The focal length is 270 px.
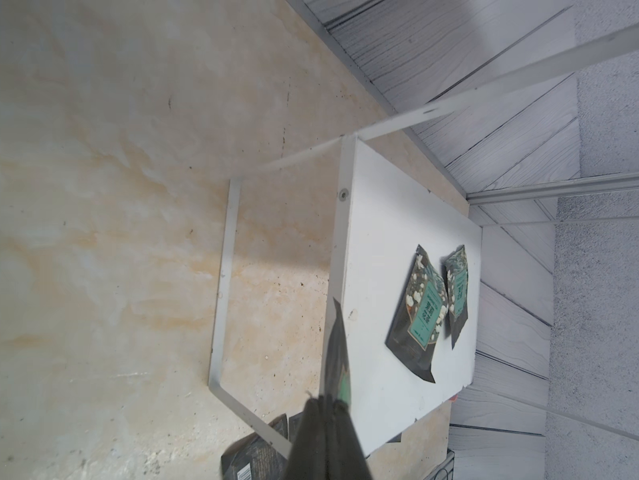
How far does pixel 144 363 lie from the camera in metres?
0.223

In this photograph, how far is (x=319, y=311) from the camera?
372 mm

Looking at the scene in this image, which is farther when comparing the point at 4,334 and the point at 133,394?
the point at 133,394

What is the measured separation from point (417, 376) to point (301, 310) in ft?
0.545

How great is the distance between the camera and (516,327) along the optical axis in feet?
2.383

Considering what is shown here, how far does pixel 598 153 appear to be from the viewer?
0.588 metres

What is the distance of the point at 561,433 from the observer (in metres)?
0.624

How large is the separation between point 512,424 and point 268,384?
74.1 cm

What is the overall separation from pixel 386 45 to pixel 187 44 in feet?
0.942

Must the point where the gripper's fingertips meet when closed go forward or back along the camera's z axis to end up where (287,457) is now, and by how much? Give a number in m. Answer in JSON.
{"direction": "back", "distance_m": 0.029}

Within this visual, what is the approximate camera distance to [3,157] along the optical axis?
0.172 meters

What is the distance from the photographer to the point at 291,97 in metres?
0.339

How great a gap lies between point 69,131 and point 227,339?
20.5cm

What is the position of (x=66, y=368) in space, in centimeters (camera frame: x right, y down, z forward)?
(-18.4, 8.7, 18.9)

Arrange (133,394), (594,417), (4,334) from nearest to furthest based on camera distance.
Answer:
(4,334) → (133,394) → (594,417)

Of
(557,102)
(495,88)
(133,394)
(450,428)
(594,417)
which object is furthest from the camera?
(450,428)

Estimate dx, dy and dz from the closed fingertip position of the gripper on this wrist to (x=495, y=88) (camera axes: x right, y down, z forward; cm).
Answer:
(7.6, -11.6, 2.7)

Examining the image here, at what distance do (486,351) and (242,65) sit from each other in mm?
866

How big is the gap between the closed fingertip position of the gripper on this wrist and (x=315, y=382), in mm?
302

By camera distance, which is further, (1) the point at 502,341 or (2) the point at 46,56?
(1) the point at 502,341

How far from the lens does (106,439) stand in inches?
8.00

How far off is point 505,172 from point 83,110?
849 millimetres

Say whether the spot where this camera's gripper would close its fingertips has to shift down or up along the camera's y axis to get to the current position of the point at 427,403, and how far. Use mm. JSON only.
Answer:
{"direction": "down", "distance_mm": 86}

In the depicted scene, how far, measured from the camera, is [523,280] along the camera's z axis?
2.428 ft

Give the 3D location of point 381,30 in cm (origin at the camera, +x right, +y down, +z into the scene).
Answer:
(8.6, -27.1, 38.9)

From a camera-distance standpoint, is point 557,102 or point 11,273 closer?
point 11,273

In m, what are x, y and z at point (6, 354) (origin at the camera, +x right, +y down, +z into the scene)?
(-0.203, 0.069, 0.169)
